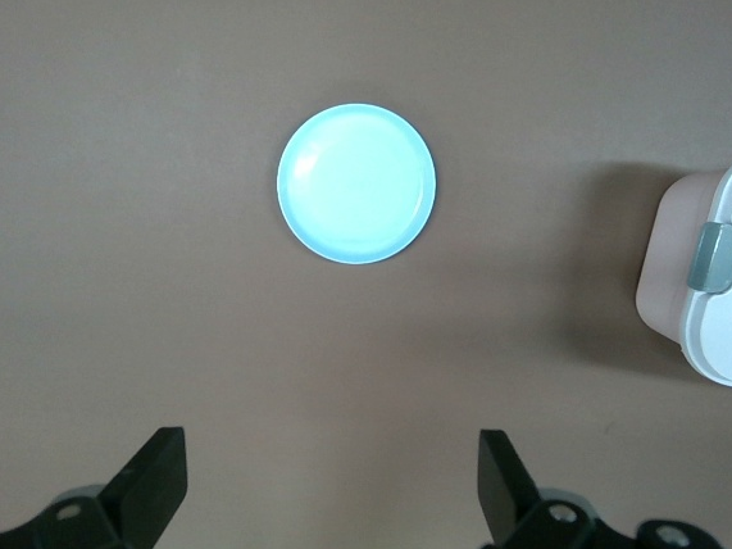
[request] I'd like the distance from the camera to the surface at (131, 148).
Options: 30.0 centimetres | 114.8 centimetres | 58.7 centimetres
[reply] 58.7 centimetres
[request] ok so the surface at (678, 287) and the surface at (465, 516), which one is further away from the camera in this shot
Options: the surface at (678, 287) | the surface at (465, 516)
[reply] the surface at (465, 516)
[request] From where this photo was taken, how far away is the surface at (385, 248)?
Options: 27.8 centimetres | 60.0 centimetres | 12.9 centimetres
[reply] 60.0 centimetres
